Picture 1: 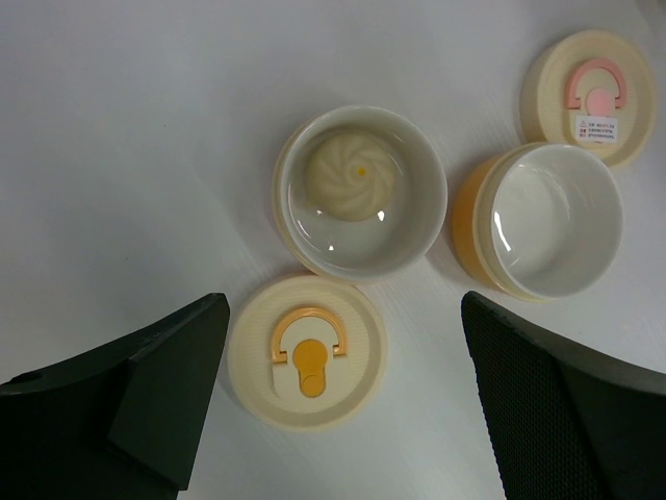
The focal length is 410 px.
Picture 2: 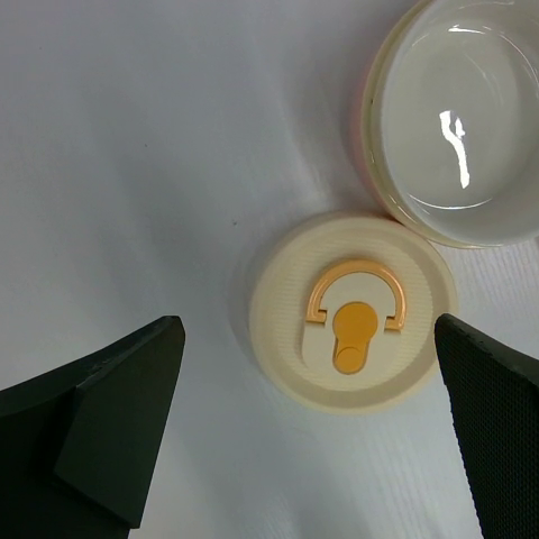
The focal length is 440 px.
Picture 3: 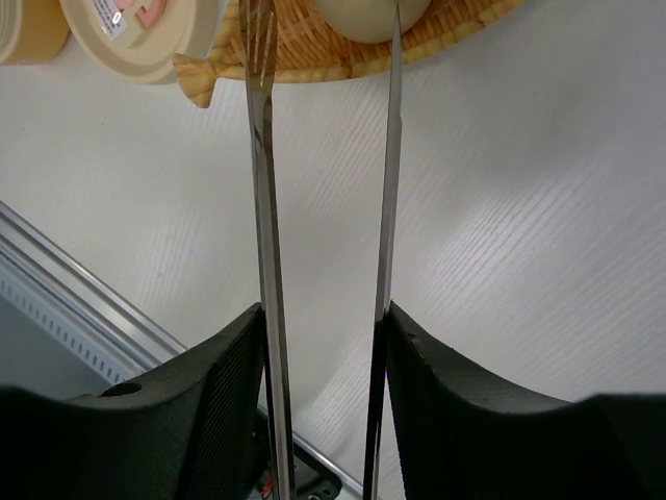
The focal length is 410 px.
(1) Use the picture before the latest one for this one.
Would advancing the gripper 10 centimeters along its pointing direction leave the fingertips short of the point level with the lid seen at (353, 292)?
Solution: nope
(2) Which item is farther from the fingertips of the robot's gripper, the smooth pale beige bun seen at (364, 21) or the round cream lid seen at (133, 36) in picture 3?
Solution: round cream lid
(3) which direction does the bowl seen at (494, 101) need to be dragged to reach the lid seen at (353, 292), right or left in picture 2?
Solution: left
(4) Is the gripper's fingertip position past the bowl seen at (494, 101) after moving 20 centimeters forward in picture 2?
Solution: yep
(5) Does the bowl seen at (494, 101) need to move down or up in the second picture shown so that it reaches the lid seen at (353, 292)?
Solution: down
